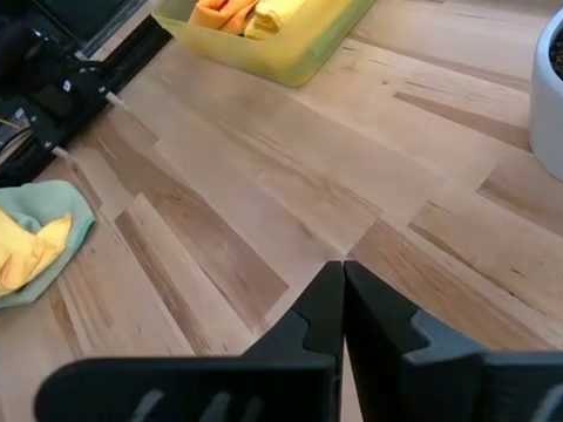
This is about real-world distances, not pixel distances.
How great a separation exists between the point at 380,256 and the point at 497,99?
0.151m

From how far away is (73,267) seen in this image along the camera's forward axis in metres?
0.424

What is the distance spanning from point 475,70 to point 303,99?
0.523 feet

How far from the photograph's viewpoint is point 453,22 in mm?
334

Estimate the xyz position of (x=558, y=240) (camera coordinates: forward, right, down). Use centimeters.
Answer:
(21.3, 16.5, 1.8)

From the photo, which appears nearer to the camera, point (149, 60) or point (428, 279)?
point (428, 279)

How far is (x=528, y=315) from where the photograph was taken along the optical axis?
0.203 m

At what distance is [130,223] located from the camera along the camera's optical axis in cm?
41.6

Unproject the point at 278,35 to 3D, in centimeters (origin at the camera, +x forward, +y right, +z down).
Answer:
(35.5, -0.2, -16.4)

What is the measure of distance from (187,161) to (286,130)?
0.400 ft

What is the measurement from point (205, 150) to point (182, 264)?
0.130 metres

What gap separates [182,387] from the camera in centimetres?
3.6

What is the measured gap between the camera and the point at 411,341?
6.0 centimetres

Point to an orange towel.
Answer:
(225,9)

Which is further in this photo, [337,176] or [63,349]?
[63,349]

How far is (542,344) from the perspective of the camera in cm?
19.4

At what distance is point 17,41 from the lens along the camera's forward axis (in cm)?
48.5

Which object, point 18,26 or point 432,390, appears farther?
point 18,26
